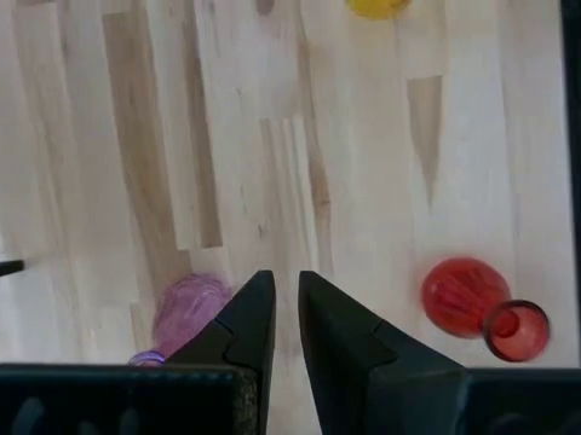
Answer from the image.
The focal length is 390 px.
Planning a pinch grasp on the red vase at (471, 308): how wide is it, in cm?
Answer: 5.5 cm.
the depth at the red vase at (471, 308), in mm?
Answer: 319 mm.
